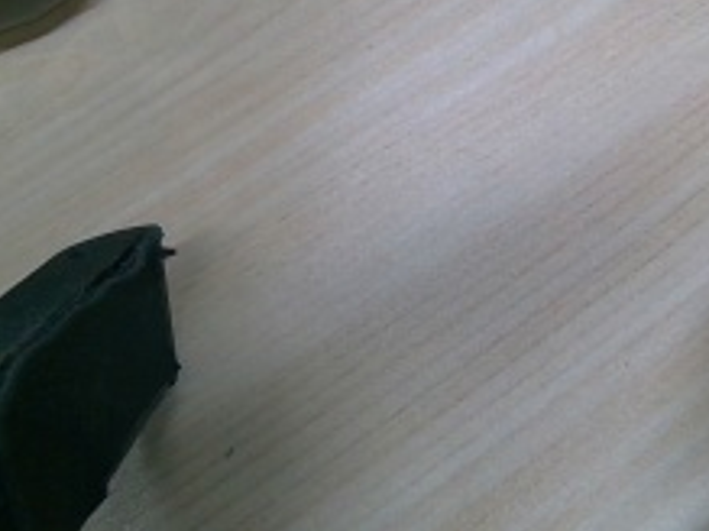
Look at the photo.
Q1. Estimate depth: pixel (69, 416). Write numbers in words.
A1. seven centimetres

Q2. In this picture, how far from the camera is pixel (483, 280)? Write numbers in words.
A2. ten centimetres

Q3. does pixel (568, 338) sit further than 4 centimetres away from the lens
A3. yes

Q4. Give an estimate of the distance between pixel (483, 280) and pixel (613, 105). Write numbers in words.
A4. four centimetres

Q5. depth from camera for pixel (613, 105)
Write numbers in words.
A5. eleven centimetres

